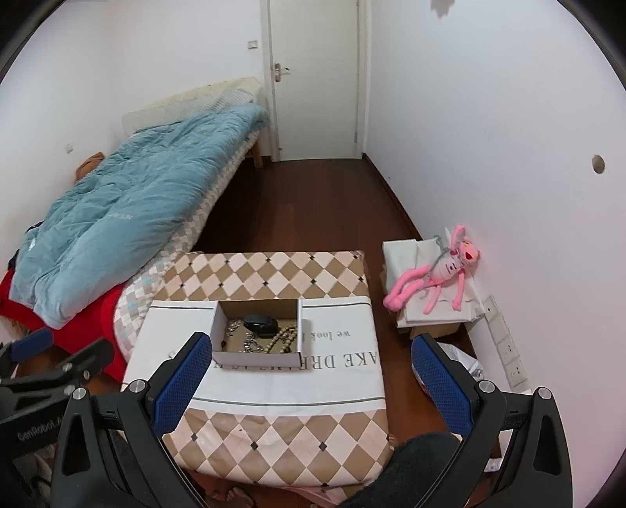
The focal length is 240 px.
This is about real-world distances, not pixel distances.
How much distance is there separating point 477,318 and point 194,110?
2531 millimetres

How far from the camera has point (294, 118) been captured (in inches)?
78.85

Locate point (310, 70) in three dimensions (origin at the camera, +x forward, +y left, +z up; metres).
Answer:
(1.643, 0.009, 1.754)

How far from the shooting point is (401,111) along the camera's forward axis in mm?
1247

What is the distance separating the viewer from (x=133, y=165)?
111.5cm

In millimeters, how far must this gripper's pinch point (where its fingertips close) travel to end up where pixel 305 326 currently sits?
395

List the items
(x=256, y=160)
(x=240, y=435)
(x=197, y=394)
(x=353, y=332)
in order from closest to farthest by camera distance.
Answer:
(x=240, y=435), (x=197, y=394), (x=353, y=332), (x=256, y=160)

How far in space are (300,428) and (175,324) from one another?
0.375m

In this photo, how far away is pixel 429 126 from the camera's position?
0.970 meters

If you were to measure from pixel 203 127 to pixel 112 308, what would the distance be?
5.084 feet

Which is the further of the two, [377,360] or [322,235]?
[322,235]

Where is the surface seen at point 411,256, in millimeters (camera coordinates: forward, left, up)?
(989, -437, 40)

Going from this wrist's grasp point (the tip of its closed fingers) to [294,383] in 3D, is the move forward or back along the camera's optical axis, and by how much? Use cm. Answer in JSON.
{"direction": "forward", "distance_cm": 29.2}

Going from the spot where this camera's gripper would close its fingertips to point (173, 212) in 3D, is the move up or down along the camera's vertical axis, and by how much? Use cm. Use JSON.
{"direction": "up", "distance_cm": 20.9}

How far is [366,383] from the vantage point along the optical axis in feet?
1.364

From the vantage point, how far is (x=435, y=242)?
1012mm

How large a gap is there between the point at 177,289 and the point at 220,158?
76.3 cm

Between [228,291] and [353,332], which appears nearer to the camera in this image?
[353,332]

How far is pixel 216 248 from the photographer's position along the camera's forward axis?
1373mm

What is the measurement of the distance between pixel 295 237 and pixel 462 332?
1.039m

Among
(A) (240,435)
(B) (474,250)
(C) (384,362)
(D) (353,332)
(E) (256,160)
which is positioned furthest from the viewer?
(E) (256,160)

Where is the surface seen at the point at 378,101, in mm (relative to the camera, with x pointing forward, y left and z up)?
(1614, -561, 1366)

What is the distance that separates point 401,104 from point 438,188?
689 mm

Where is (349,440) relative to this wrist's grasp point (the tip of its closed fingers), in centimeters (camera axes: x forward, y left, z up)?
(20.9, -6.6, -26.9)

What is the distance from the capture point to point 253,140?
164.0 centimetres

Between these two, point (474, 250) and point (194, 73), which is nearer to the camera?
point (474, 250)

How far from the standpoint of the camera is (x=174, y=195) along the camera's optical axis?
704 millimetres
